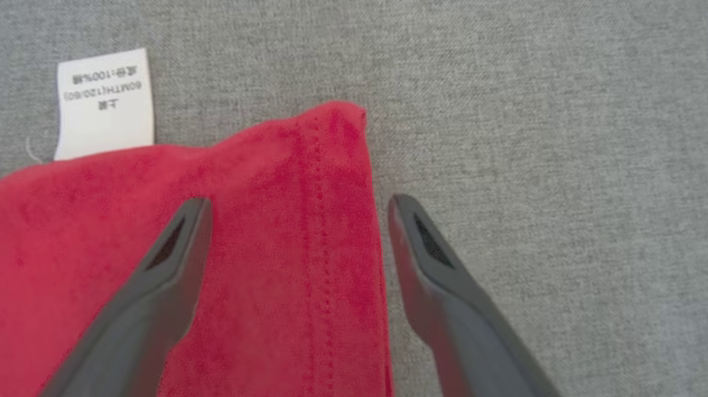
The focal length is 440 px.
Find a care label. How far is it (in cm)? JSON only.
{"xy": [102, 83], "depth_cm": 12.5}
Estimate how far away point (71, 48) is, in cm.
12.7
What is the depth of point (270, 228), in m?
0.12
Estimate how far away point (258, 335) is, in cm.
11.5
